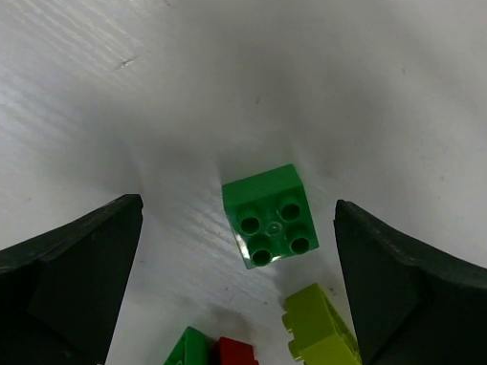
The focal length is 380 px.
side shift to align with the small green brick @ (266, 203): Right: 0.5 in
